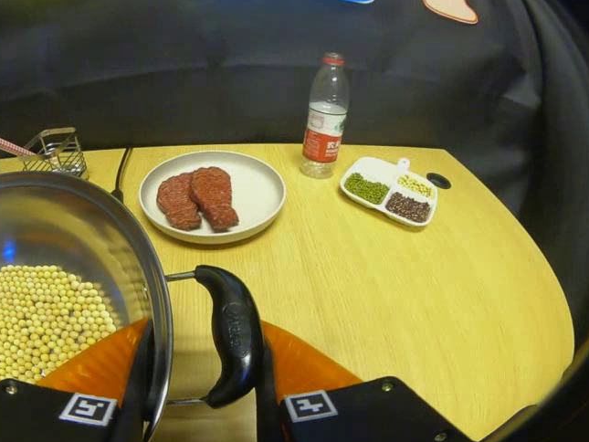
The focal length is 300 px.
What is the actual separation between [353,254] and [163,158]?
383mm

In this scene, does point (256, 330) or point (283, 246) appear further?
point (283, 246)

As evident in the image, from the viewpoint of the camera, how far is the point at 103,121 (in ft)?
1.481

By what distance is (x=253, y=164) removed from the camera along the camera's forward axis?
0.471 metres

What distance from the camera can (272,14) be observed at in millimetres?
413

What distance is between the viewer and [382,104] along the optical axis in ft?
1.910

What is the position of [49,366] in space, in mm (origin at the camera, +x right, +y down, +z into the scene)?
(-138, 111, 113)

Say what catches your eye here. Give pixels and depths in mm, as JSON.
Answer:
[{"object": "table", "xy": [429, 297], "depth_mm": 335}, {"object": "pot", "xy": [9, 251], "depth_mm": 151}]

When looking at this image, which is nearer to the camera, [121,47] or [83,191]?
[83,191]

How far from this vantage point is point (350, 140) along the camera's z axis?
62.5 cm

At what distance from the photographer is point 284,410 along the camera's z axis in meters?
0.070

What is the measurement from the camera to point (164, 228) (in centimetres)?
32.6

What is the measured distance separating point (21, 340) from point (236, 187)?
37.4cm

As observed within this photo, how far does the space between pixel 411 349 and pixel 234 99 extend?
53.8cm

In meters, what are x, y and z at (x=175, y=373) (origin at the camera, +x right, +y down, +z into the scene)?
(-0.093, 0.160, 0.218)

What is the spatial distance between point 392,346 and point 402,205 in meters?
0.251

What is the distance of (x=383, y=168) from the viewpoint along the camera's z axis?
1.744 ft

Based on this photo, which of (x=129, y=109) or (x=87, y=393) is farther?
(x=129, y=109)
